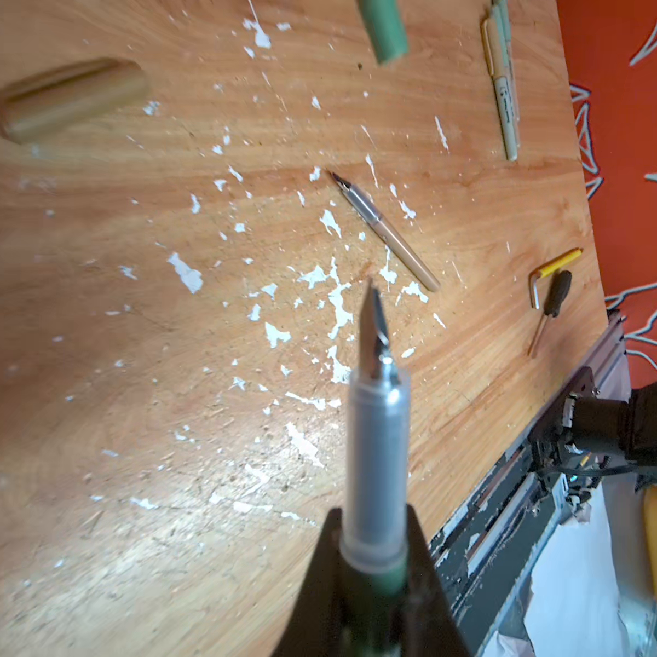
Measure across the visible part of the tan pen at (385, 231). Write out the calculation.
Real size ≈ 11.7 cm
Opposite edges: (338, 175), (436, 291)
Size in the image = √((436 − 338)² + (291 − 175)²) = 152 px
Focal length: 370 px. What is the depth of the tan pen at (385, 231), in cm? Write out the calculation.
Distance from the camera = focal length × real size ÷ size in the image = 370 × 11.7 ÷ 152 = 28.5 cm
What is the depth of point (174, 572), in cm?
17.2
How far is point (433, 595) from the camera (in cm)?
6.1
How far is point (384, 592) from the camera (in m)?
0.07
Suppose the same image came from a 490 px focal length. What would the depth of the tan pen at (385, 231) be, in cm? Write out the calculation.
Distance from the camera = focal length × real size ÷ size in the image = 490 × 11.7 ÷ 152 = 37.7 cm
